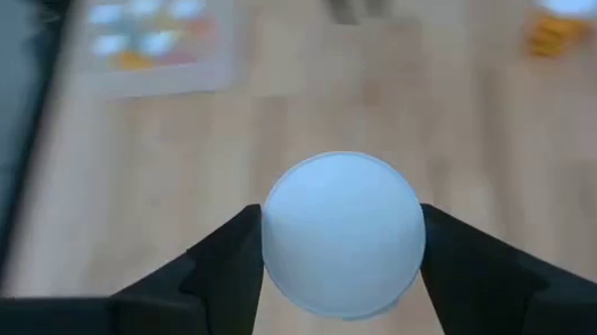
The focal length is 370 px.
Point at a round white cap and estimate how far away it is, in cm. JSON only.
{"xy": [339, 234], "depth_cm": 9.6}
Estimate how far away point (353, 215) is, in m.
0.097
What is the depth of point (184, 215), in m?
0.388
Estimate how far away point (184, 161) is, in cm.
40.9
